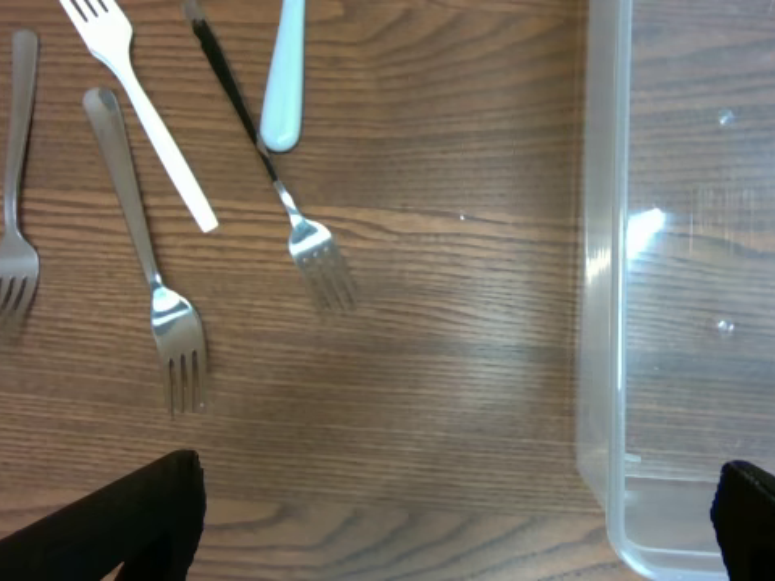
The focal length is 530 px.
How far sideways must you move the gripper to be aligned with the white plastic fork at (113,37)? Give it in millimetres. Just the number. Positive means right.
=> -197
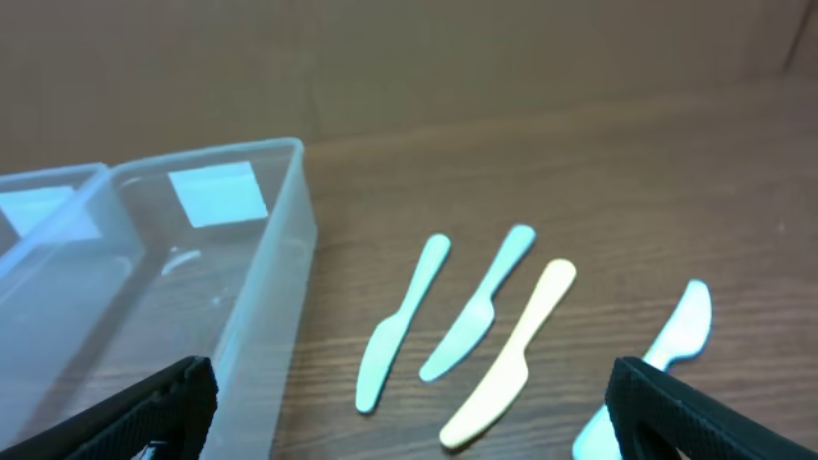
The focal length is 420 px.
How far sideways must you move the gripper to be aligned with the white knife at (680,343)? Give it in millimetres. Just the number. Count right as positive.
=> +176
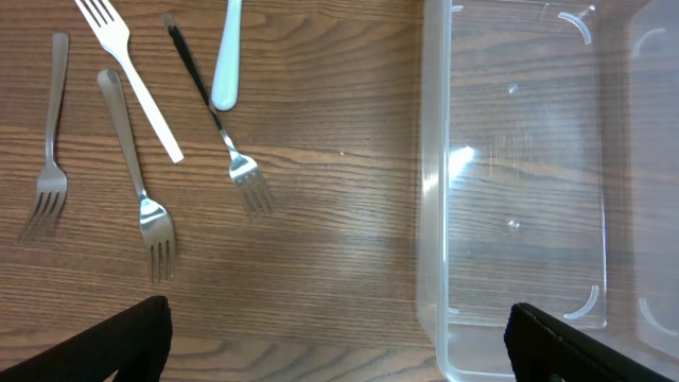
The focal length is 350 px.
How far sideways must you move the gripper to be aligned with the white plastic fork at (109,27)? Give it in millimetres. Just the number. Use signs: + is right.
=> -204
